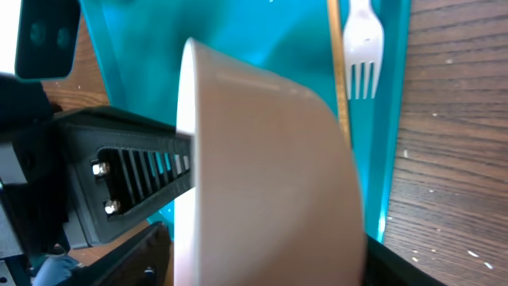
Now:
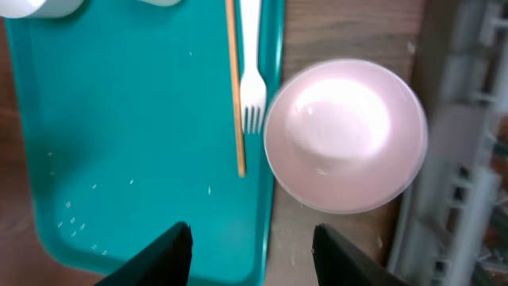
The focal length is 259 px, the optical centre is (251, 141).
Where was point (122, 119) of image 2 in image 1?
hidden
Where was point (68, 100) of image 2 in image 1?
[150, 79]
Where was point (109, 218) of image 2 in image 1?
hidden
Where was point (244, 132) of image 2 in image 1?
[351, 97]
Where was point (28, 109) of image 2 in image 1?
[118, 92]
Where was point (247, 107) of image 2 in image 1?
[354, 66]
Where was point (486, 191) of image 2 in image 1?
out of view
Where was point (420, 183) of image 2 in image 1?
out of view
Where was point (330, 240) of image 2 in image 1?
on the gripper
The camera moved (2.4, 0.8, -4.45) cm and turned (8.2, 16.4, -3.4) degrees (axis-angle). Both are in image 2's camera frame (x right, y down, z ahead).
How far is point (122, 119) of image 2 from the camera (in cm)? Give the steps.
In image 1: hidden, so can't triangulate
Estimated depth ≈ 28.3 cm
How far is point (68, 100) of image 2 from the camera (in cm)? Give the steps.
In image 1: (150, 79)
Lens distortion: small
Corrected for the turn = (150, 79) rotated by (-8.2, -16.4, 3.4) degrees = (59, 101)
Disparity in x = 59 - 68 = -9 px, too small to triangulate
Estimated depth ≈ 29.5 cm
